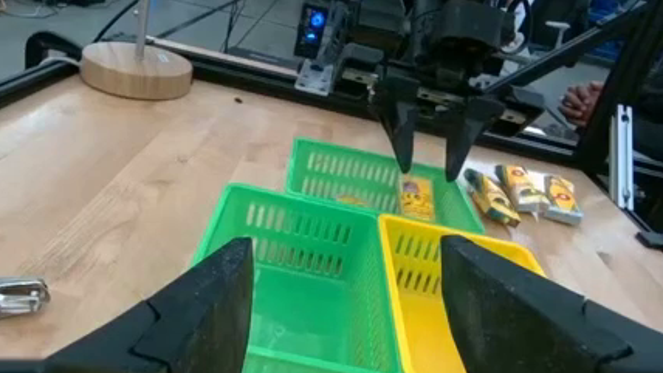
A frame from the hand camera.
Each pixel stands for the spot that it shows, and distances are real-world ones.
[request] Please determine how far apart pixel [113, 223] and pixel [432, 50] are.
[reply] 293 millimeters
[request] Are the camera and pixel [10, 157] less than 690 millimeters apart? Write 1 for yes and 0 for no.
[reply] 1
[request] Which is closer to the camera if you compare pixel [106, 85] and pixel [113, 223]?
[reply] pixel [113, 223]
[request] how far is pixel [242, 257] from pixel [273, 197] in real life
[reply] 264 millimeters
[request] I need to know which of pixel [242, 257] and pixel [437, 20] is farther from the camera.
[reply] pixel [437, 20]
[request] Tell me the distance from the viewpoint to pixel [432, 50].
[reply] 423 millimeters
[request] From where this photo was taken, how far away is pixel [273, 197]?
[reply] 357 millimeters
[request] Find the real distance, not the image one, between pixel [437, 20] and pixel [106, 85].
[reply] 412 millimeters
